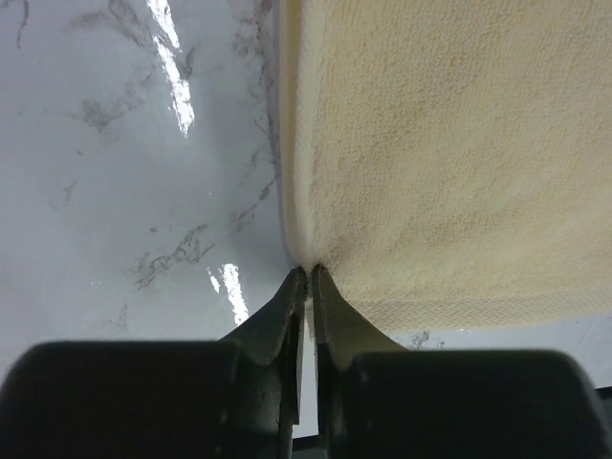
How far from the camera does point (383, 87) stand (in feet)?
0.361

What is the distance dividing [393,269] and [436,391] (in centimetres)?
11.7

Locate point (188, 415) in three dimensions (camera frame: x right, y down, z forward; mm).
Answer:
(-13, 19, 38)

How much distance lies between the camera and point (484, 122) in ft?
0.392

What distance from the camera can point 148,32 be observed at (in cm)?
9.7

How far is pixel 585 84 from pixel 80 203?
0.166m

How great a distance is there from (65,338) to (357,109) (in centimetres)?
14.9

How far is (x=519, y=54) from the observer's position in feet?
0.356

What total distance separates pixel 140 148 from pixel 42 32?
0.036 m

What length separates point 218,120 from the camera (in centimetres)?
11.2

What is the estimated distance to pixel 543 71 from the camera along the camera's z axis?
11.2 cm

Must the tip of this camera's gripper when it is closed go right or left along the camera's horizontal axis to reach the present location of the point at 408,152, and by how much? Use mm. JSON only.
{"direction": "right", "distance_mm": 33}

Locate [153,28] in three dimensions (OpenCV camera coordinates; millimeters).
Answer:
(-41, -53, 96)

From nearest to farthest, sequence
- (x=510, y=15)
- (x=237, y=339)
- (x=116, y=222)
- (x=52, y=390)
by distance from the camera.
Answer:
(x=52, y=390)
(x=237, y=339)
(x=510, y=15)
(x=116, y=222)

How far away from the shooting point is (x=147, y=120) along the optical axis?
11.0cm

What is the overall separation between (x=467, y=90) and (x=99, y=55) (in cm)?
10.4

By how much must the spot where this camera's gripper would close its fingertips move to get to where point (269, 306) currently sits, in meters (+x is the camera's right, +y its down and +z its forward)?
(-0.010, 0.003, -0.044)

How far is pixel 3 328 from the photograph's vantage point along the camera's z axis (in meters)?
0.148

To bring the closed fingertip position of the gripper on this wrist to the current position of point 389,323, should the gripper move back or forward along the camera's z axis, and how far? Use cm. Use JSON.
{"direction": "forward", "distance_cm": 1.9}

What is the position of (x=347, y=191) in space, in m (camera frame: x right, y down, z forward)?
(0.012, -0.013, 0.128)

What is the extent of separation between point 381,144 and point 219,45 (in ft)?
0.183

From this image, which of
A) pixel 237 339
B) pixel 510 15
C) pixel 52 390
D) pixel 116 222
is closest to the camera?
pixel 52 390

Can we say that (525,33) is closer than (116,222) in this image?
Yes

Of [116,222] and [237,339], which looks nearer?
[237,339]

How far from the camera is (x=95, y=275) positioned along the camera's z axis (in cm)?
13.9

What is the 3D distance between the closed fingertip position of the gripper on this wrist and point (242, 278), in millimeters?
26
